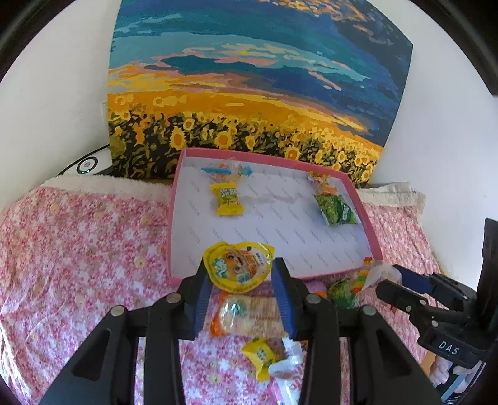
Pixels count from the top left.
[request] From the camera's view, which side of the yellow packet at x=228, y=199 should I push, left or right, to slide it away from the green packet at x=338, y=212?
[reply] Right.
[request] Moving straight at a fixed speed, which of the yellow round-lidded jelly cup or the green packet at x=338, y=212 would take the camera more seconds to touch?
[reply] The green packet.
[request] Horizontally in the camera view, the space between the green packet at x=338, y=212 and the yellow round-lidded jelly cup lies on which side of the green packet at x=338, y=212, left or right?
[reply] Left.
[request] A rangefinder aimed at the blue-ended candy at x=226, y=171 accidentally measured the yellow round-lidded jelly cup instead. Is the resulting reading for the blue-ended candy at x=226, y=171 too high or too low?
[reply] Too low.
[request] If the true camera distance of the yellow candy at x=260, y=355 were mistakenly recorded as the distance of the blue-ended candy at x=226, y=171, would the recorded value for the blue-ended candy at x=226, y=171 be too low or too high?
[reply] Too low.
